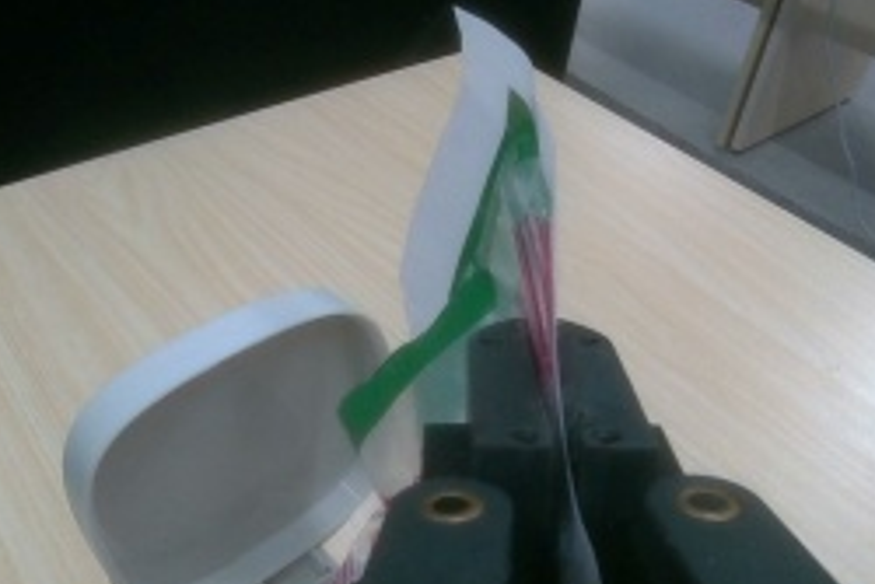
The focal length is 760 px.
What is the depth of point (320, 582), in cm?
19.2
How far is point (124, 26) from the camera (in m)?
0.740
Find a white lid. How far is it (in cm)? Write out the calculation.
Position in the image: (218, 480)
Edges: (87, 540), (373, 369)
Size in pixels = √((373 − 87)² + (540 − 369)²) = 333 px
Actual size ≈ 7.0 cm
Depth = focal length × actual size / size in pixels = 760 × 7.0 / 333 = 16.0 cm
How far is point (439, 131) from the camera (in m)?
0.554
